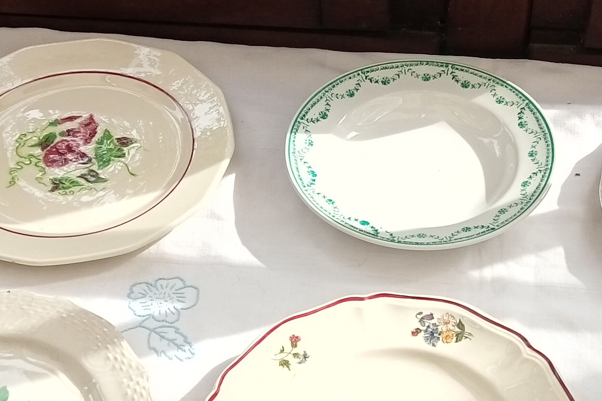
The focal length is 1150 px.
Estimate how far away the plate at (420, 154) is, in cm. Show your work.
Endpoints: (286, 154), (553, 154)
True size ≈ 20.2 cm
Apparent size = 553 - 286 = 267 px
Distance from the camera = focal length × true size / apparent size = 1150 × 20.2 / 267 = 87.0 cm
